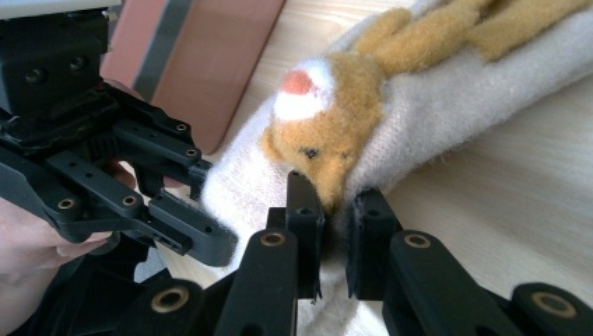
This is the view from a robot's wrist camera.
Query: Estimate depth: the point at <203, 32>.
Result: ~227 millimeters
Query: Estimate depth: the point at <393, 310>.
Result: ~67 millimeters
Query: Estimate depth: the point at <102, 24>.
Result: ~161 millimeters
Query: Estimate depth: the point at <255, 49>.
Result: ~265 millimeters
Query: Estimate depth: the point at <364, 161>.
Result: ~88 millimeters
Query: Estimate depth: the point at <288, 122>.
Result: ~90 millimeters
